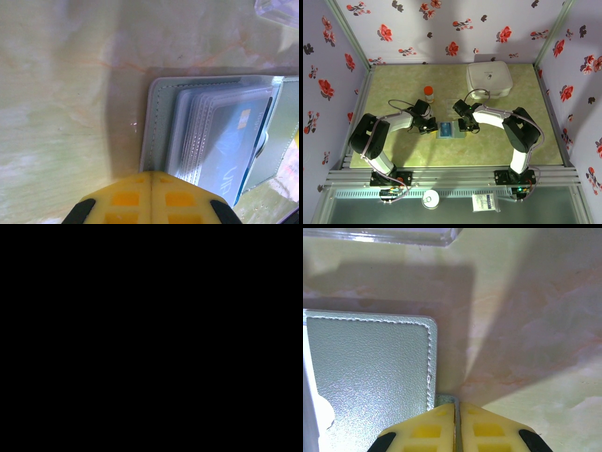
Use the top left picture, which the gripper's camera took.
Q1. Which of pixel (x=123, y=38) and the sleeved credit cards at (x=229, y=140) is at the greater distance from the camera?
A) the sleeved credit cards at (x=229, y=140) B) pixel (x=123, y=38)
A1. A) the sleeved credit cards at (x=229, y=140)

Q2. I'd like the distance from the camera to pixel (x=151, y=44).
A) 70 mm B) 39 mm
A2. A) 70 mm

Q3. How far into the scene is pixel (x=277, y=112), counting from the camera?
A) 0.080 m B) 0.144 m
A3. B) 0.144 m

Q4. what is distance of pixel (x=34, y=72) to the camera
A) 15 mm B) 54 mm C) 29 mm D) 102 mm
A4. B) 54 mm

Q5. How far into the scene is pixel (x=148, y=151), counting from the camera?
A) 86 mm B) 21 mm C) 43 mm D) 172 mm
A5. A) 86 mm

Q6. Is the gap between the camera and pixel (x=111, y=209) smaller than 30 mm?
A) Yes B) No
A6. B) No

